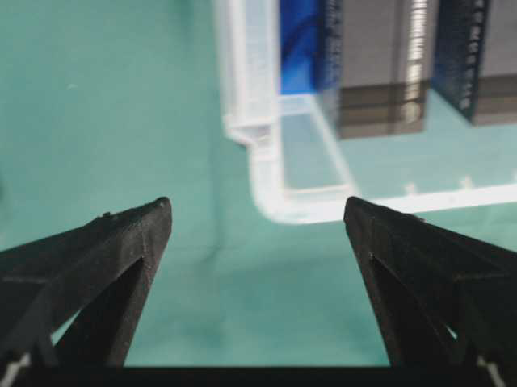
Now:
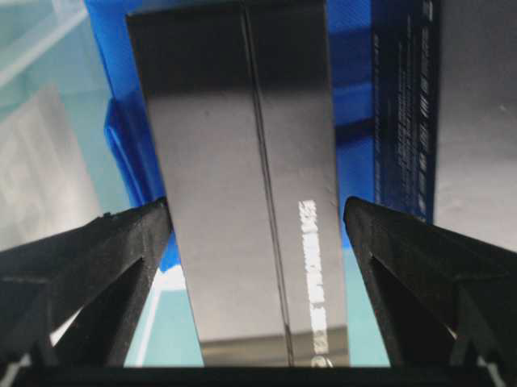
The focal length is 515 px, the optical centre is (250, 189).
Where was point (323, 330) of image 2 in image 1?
[414, 83]
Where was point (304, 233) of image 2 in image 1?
[413, 10]
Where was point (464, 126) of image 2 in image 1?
out of view
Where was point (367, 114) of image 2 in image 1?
out of view
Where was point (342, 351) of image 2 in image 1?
[423, 100]
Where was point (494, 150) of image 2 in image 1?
out of view
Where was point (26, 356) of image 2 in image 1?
on the gripper
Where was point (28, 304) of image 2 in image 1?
on the gripper
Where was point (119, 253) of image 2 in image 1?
on the gripper
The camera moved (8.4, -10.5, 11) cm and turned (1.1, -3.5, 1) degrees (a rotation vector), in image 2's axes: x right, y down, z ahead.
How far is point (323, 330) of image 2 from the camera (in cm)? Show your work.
In image 1: (414, 83)
Lens distortion: small
With the camera's turn undone = (414, 83) rotated by (-1.1, 3.5, -1) degrees = (447, 88)
Parallax in y = 88 - 330 = -242 px
Pixels from centre = 88 - 189 = -101 px
Depth = (focal length · move down - pixels from centre · move ahead) / parallax = (515 · (-10.5) - (-101) · 11) / (-242) = (-5407.5 - (-1111)) / (-242) = -4296.5 / (-242) = 17.8 cm
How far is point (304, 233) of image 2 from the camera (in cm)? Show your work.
In image 1: (413, 10)
Lens distortion: small
With the camera's turn undone = (413, 10) rotated by (-1.1, 3.5, -1) degrees = (444, 14)
Parallax in y = 14 - 233 = -219 px
Pixels from centre = 14 - 189 = -175 px
Depth = (focal length · move down - pixels from centre · move ahead) / parallax = (515 · (-10.5) - (-175) · 11) / (-219) = (-5407.5 - (-1925)) / (-219) = -3482.5 / (-219) = 15.9 cm
